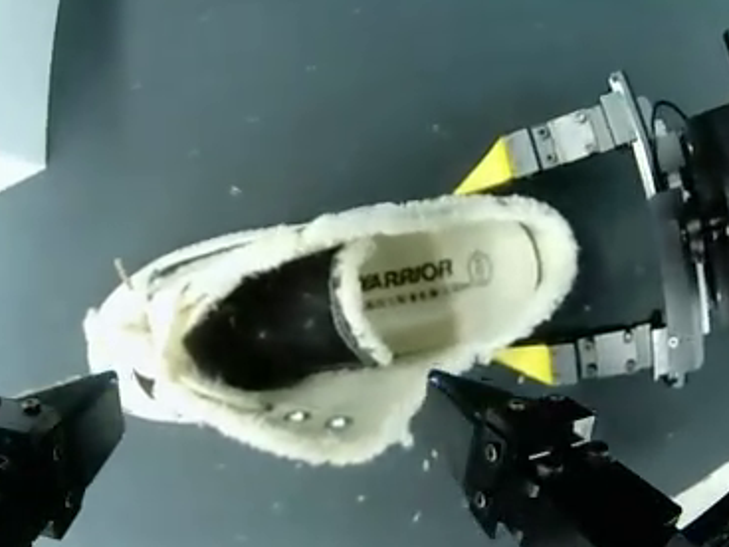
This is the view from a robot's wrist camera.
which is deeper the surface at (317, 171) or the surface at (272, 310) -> The surface at (317, 171), by depth.
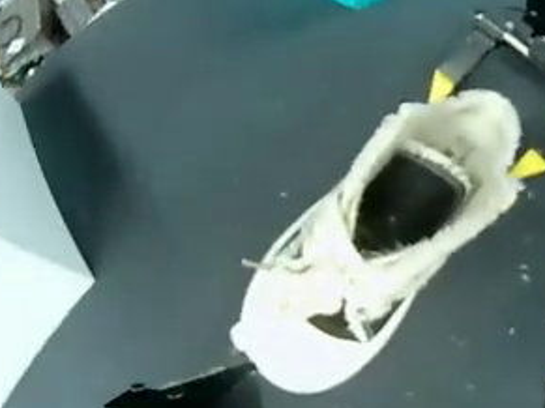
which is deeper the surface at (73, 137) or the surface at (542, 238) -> The surface at (73, 137), by depth.
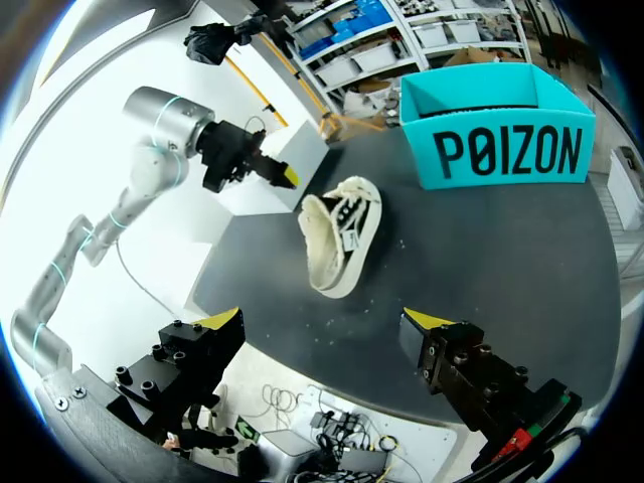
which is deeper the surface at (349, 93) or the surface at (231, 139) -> The surface at (349, 93), by depth.
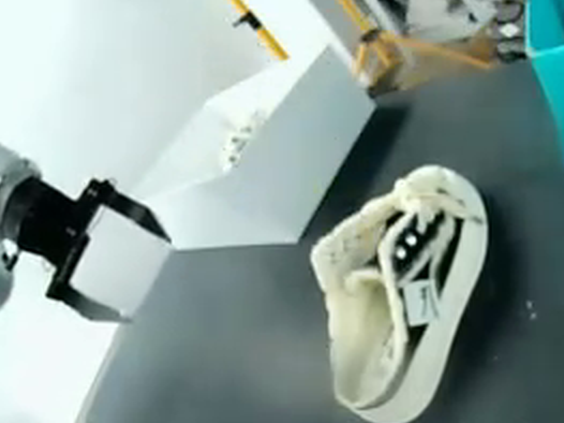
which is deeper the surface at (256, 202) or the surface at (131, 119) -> The surface at (131, 119), by depth.
